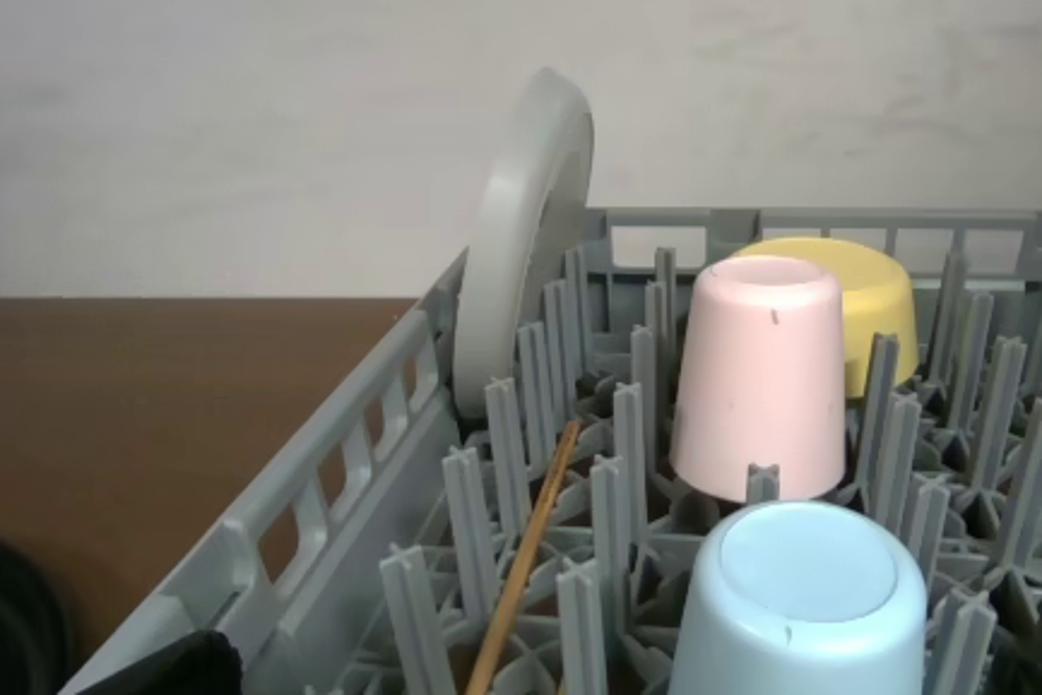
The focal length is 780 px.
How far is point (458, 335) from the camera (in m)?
0.35
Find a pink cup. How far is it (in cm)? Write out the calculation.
Position in the image: (761, 381)
Edges: (679, 378), (843, 378)
Apparent size = 843 - 679 = 164 px
True size ≈ 6.4 cm
Distance from the camera = focal length × true size / apparent size = 780 × 6.4 / 164 = 30.4 cm
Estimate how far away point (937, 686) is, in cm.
21.8
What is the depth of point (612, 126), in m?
0.57
